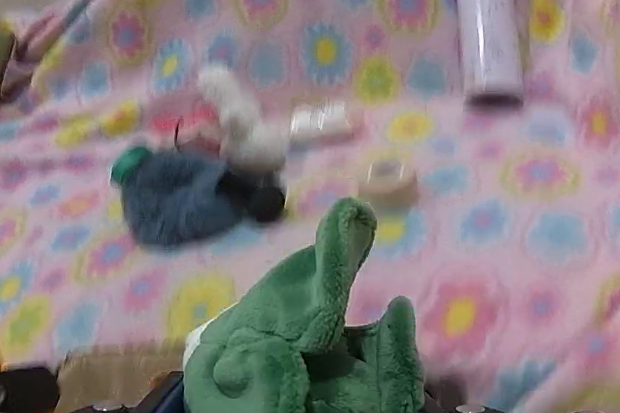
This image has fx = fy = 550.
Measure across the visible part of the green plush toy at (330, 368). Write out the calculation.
Physical size ~ 5.3 cm
Endpoints: (185, 390), (417, 355)
Apparent size = sqrt((417 - 185)**2 + (390 - 355)**2) = 235 px
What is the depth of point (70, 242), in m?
0.482
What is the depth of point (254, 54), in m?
0.593
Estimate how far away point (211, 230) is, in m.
0.435
